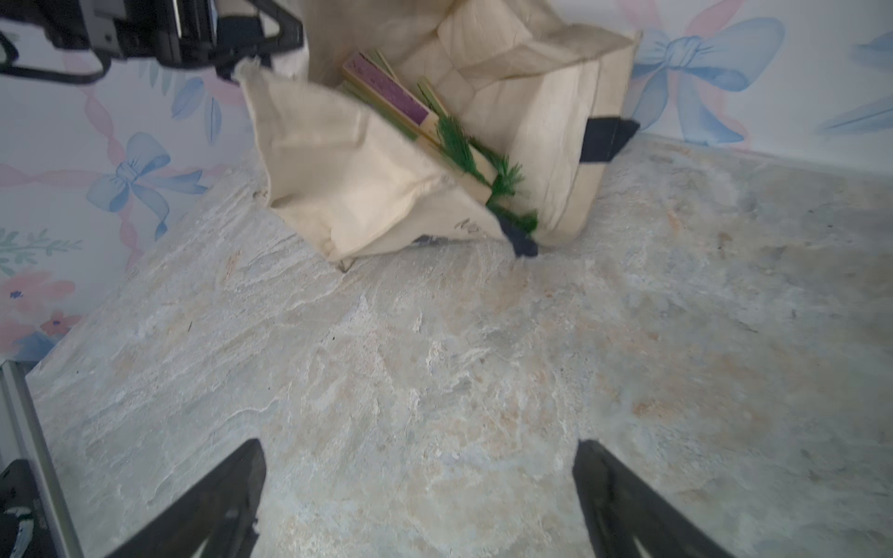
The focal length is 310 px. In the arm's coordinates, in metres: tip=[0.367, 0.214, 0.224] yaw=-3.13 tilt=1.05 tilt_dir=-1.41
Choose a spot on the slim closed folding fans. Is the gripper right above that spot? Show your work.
Slim closed folding fans: pixel (387, 94)
Going straight down, the gripper lands at: (492, 481)
Gap right in the image ≈ -0.058 m
Gap up in the image ≈ 0.287 m
Image right, in the arm's axes = (cos(yaw), sin(yaw)) = (cos(-3.13), sin(-3.13)) = (-1.000, -0.012)
Image up, in the arm's axes = (-sin(yaw), cos(yaw)) = (0.012, -1.000)
Move = gap right · image right + gap up · image up = -0.058 · (-1.000, -0.012) + 0.287 · (0.012, -1.000) = (0.061, -0.286) m
Goal = tip + move = (0.367, 0.214) + (0.061, -0.286) = (0.428, -0.072) m
Length of the move = √(0.061² + (-0.286)²) = 0.292 m
Lined up (within 0.02 m)? 0.292 ≥ 0.02, so no
